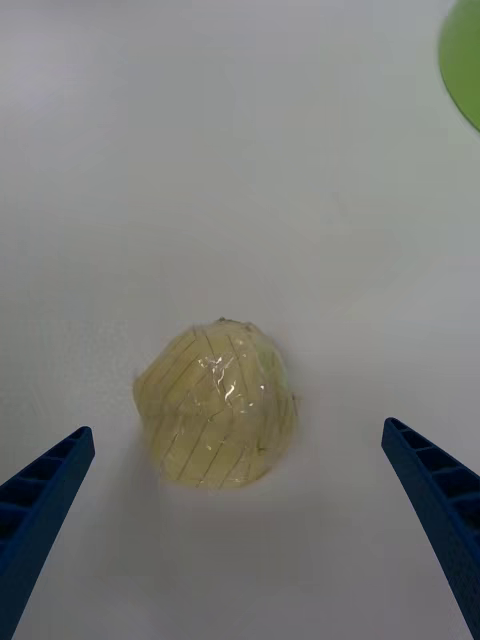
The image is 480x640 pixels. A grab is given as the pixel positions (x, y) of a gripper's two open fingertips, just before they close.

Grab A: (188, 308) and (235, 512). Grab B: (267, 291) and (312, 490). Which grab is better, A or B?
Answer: A

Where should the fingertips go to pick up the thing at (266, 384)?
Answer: [[133, 343], [300, 474]]

